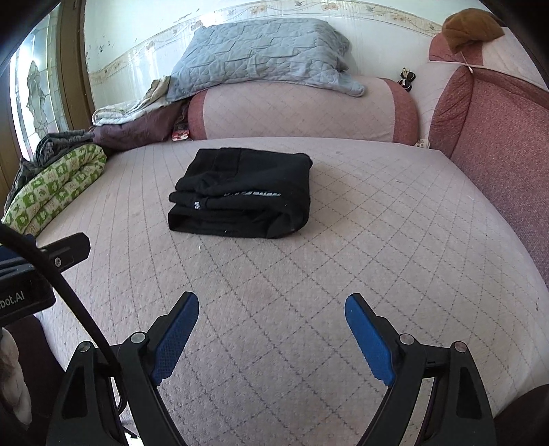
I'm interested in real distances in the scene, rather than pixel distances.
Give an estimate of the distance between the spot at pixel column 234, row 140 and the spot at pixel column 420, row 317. Around 609 millimeters, point to point.
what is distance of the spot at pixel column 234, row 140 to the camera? It's about 576 millimeters away.
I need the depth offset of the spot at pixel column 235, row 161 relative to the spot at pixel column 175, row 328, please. The spot at pixel column 235, row 161 sits 229 millimeters further back.
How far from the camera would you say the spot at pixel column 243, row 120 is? Roughly 607 millimeters from the viewpoint.
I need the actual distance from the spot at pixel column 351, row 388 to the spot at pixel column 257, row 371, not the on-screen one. They're about 73 millimeters apart.
